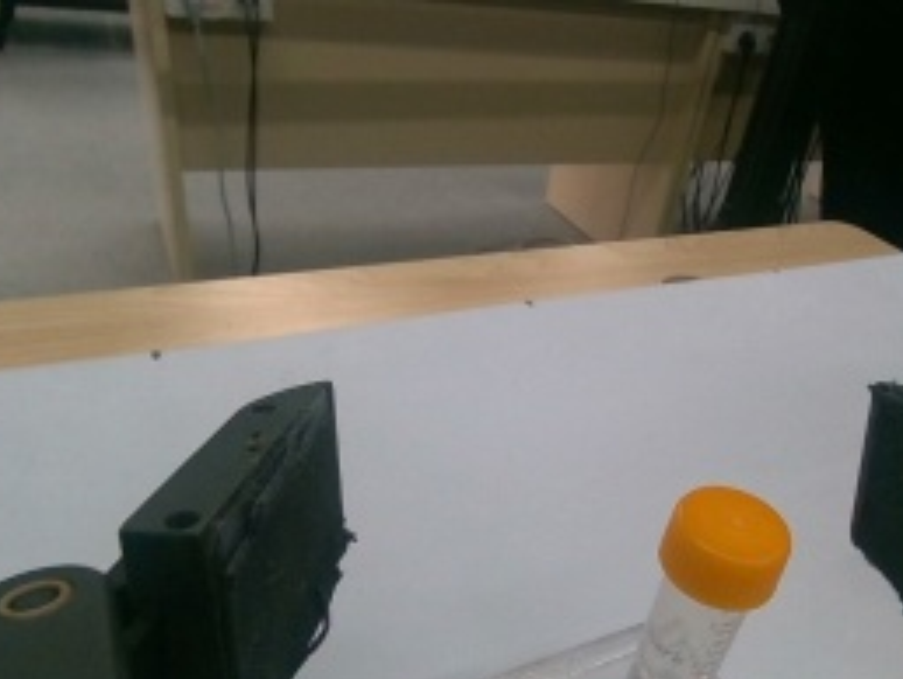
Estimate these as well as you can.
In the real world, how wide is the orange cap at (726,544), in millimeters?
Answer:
20 mm
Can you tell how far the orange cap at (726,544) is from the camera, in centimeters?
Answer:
12.8 cm
